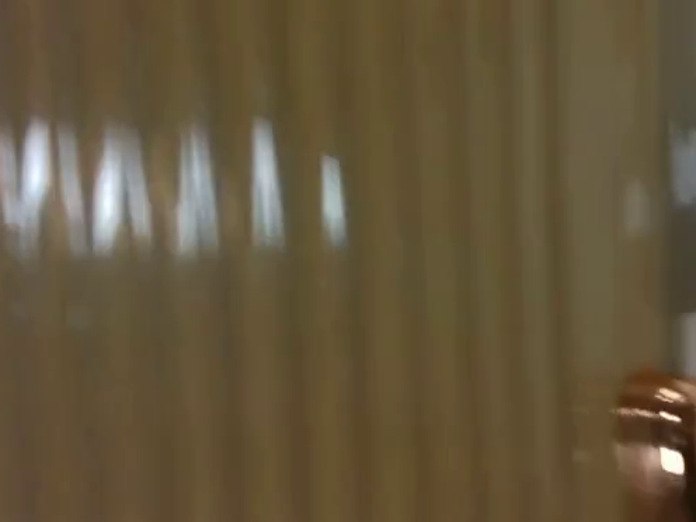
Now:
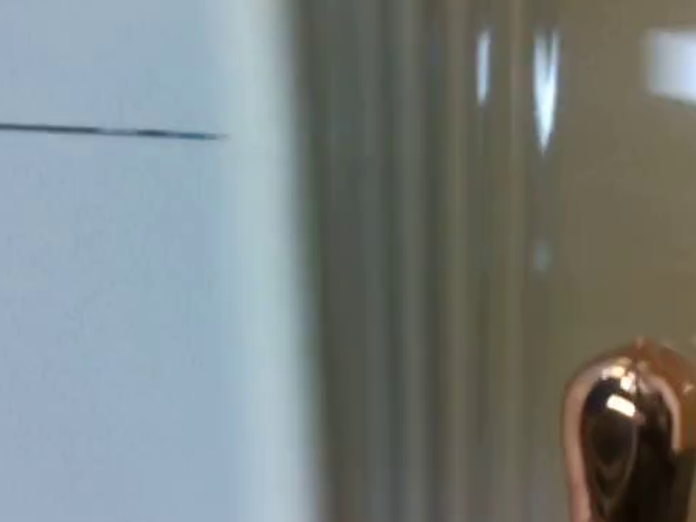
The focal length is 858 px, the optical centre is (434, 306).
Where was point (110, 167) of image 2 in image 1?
out of view
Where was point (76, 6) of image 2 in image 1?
out of view
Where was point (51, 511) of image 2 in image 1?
out of view
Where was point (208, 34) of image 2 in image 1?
out of view
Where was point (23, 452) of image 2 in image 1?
out of view
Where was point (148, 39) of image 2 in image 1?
out of view
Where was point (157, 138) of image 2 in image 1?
out of view
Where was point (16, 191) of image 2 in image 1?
out of view
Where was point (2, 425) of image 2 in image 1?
out of view
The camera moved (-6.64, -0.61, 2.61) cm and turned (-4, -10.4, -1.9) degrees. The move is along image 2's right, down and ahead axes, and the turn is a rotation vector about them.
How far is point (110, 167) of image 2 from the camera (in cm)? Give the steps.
In image 1: out of view, so can't triangulate
Depth: about 40.2 cm
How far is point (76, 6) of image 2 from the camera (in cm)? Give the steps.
In image 1: out of view, so can't triangulate
Depth: about 37.3 cm
